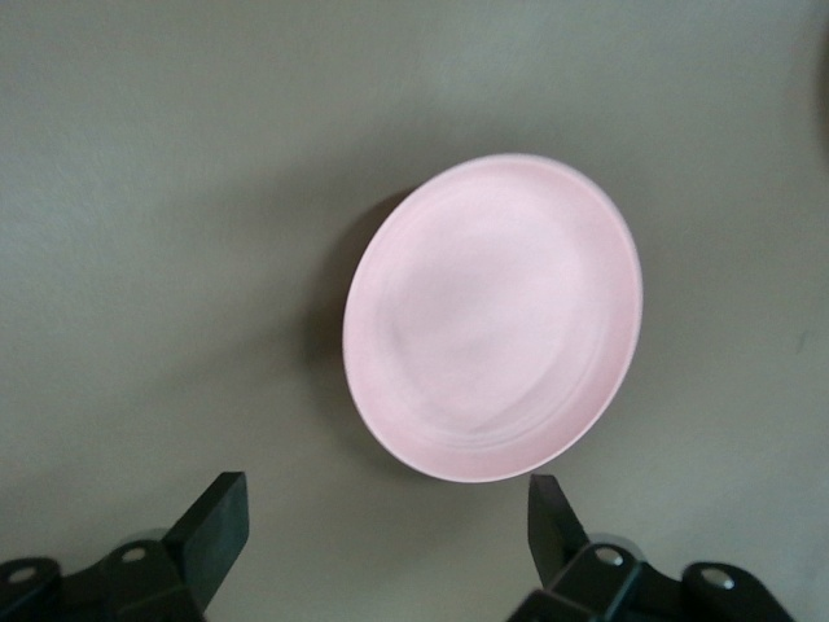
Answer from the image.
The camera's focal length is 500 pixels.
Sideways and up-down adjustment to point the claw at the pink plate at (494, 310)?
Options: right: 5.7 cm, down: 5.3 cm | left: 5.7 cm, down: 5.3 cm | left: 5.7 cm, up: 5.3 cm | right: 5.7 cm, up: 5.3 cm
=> right: 5.7 cm, up: 5.3 cm
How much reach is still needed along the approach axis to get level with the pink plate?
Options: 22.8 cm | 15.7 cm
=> 15.7 cm
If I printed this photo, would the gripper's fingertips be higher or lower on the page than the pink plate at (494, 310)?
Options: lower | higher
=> lower
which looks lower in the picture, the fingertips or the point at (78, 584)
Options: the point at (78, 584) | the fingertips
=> the point at (78, 584)
